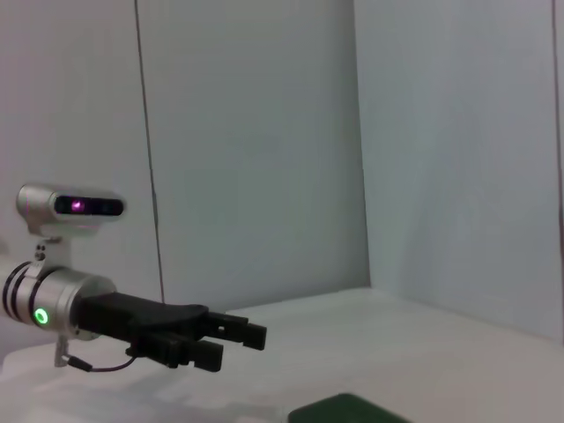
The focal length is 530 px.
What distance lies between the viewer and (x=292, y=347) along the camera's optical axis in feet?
2.267

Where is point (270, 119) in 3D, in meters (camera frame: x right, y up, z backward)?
(-0.028, 0.154, -0.876)

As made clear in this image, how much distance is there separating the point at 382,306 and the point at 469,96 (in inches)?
13.39

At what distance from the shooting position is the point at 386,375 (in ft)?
1.904

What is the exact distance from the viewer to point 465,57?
69.1 cm

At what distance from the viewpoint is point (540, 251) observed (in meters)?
0.622

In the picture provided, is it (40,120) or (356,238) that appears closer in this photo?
(40,120)

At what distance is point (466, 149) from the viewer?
2.328ft

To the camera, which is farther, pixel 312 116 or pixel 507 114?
pixel 312 116

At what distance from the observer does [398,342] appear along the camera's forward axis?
67.5 centimetres

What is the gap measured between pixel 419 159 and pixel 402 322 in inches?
9.52

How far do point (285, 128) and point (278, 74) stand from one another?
8.7cm

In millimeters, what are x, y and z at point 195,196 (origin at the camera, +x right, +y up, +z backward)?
(-145, 25, -834)

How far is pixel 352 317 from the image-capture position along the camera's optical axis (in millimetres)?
786

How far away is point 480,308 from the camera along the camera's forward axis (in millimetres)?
726

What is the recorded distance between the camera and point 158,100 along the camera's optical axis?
0.789 meters

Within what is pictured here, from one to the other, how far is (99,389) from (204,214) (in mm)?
321

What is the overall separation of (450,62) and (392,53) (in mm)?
130

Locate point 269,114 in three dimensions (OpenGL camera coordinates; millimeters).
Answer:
(-31, 162, -872)

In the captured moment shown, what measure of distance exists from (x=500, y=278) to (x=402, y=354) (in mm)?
167

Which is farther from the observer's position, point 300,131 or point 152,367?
point 300,131
